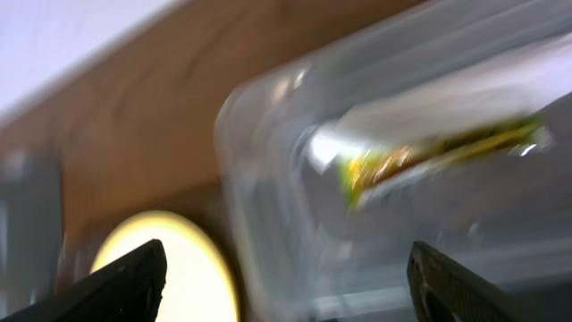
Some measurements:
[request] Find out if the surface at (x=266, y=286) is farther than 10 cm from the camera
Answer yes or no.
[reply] Yes.
